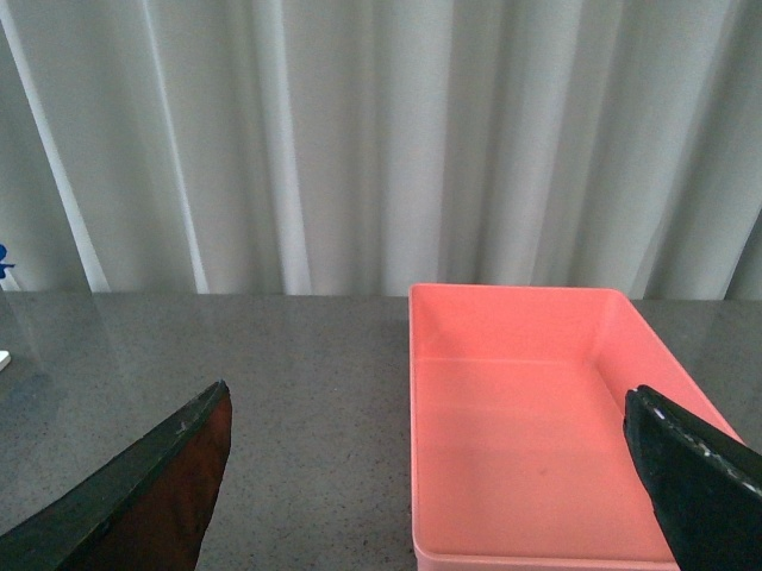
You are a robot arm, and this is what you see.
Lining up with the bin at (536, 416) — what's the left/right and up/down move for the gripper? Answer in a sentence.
The lateral and vertical move bringing the gripper in line with the bin at (536, 416) is 6.0 inches right and 11.4 inches down.
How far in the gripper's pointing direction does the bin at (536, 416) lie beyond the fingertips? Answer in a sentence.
The axial distance from the jaws to the bin at (536, 416) is 11.2 inches.
